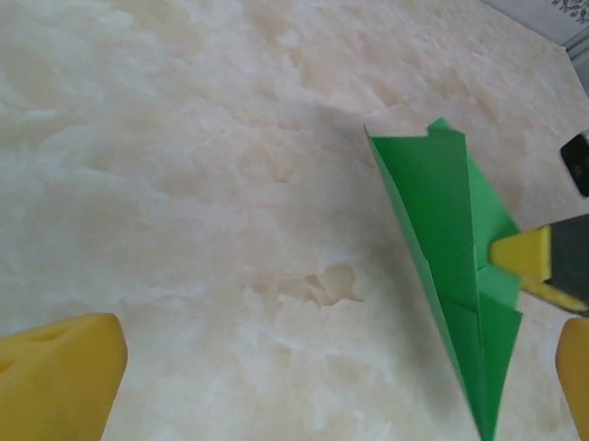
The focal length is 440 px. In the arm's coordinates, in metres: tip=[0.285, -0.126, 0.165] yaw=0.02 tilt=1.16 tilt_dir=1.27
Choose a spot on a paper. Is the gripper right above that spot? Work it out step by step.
Paper: at (450, 212)
Going straight down, the gripper lands at: (142, 407)
Error right in the image ≈ 0.133 m
Error up in the image ≈ 0.109 m
Image right, in the arm's axes = (cos(yaw), sin(yaw)) = (cos(0.02), sin(0.02)) = (1.000, 0.020)
Image up, in the arm's axes = (-sin(yaw), cos(yaw)) = (-0.020, 1.000)
Move = error right × image right + error up × image up = 0.133 × (1.000, 0.020) + 0.109 × (-0.020, 1.000) = (0.131, 0.112) m
Target = tip + move = (0.285, -0.126) + (0.131, 0.112) = (0.416, -0.014) m
Length of the move = √(0.131² + 0.112²) = 0.172 m
Lined up (within 0.02 m)? 0.172 ≥ 0.02, so no
